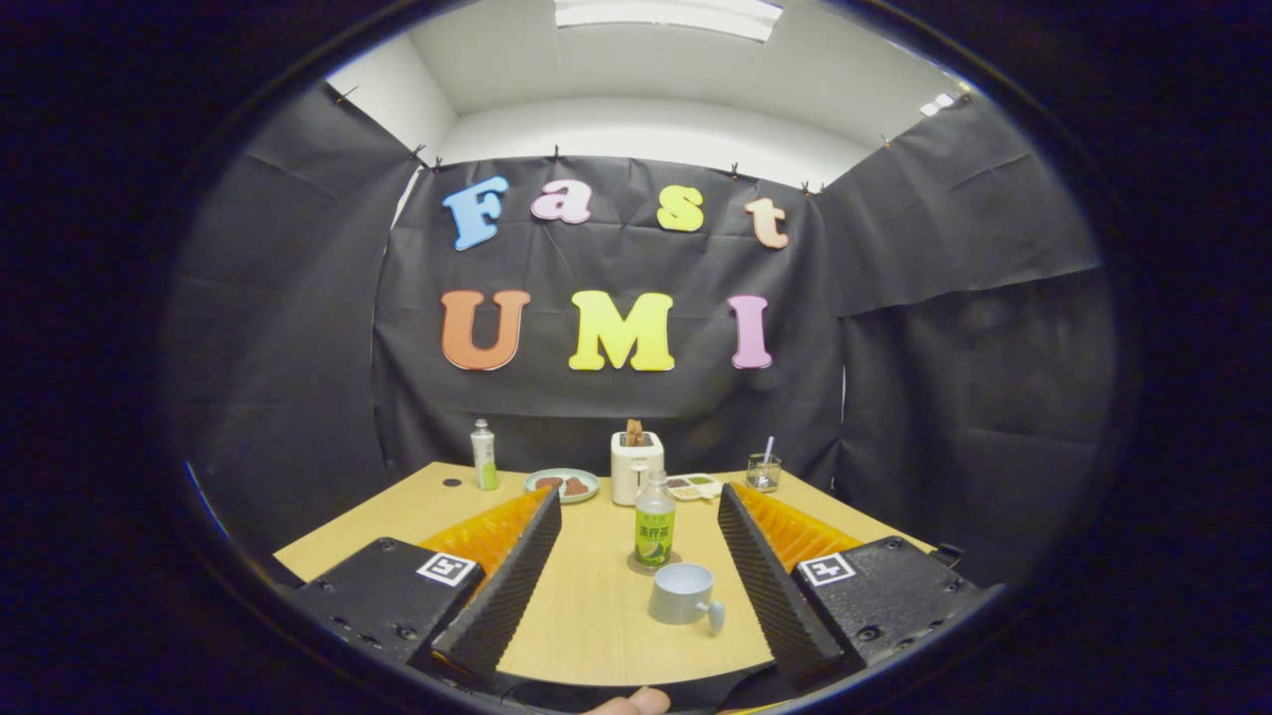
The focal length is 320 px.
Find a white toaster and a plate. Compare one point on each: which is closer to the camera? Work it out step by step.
White toaster: at (629, 455), depth ≈ 67.6 cm
Plate: at (558, 473), depth ≈ 83.1 cm
Depths: 67.6 < 83.1
Answer: white toaster
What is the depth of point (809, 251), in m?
1.145
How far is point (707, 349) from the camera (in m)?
1.046
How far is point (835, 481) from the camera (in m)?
1.080
